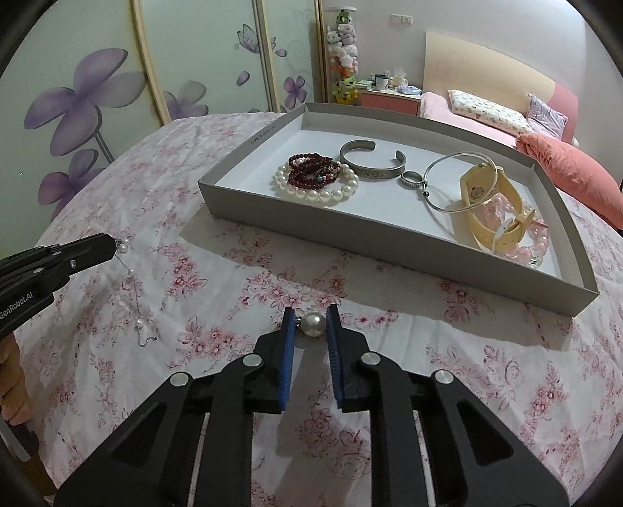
Prompt: The pearl earring seen at (312,324) from the spot at pixel (221,132), distance? In cm, please. Digits only.
Response: 33.8

Prompt: The spot at pixel (280,322) from the spot at pixel (124,262), distance? In cm, please. Digits only.
Response: 15.6

Prompt: The spot at pixel (310,224) from the spot at pixel (250,329), distance? In cm, please. Digits only.
Response: 7.2

Prompt: The spot at pixel (238,265) from the spot at pixel (462,347), distance? In cm, please. Digits only.
Response: 14.8

Prompt: What is the distance between the camera and the spot at pixel (462,347)? In cm, please. Digits only.
Response: 10.6

Prompt: Let me know the depth of the pearl earring seen at (312,324). In cm, please. Digits only.
Response: 11.9

Prompt: Is the spot at pixel (250,329) nearer to the point the photo was taken from than the spot at pixel (124,262)? (yes/no)
Response: Yes

Prompt: closest to cam between the spot at pixel (221,132) and the spot at pixel (280,322)?
Response: spot at pixel (280,322)

